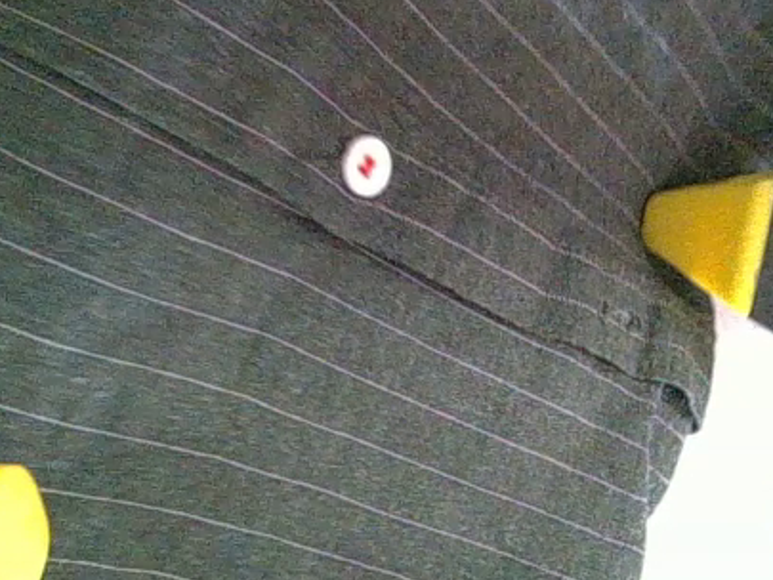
Query: Advance the TCP 50 mm along its approach direction: would it remain short of the striped cloth near (336, 435)?
Result: Yes.
Query: Left or right: which way must the jaws travel to line up with the striped cloth near (336, 435)?
Result: Left.
